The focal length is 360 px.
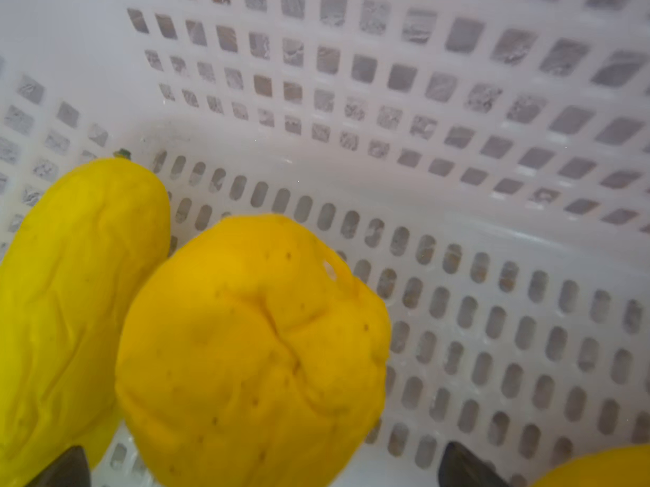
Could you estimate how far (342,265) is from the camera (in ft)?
0.294

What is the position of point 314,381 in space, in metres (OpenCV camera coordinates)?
(-0.003, 0.027, 0.075)

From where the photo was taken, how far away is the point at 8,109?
0.099 metres

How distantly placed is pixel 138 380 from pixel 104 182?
0.062 metres

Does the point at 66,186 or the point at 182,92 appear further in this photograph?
the point at 182,92

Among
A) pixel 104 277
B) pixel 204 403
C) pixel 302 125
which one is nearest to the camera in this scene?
pixel 204 403

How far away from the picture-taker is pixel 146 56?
4.67 inches

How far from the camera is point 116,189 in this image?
0.101 metres

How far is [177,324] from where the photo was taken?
0.071 m

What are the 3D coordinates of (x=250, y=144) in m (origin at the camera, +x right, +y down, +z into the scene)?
(-0.031, -0.038, 0.143)

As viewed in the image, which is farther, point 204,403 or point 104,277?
point 104,277

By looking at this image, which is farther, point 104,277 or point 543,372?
point 543,372

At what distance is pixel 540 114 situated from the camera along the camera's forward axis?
102 mm

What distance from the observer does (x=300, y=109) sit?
122 millimetres

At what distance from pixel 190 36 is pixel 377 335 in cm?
10.0

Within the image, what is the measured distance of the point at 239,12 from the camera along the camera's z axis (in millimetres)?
97

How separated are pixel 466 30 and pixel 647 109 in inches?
1.71

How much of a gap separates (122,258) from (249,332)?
5.4 centimetres

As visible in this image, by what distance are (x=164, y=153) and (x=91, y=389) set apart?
0.095 m

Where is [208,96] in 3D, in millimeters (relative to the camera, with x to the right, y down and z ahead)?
(-44, -51, 128)

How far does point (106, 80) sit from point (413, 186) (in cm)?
11.9

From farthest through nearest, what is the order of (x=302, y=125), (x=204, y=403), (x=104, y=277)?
1. (x=302, y=125)
2. (x=104, y=277)
3. (x=204, y=403)

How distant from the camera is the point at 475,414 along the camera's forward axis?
13.6 centimetres
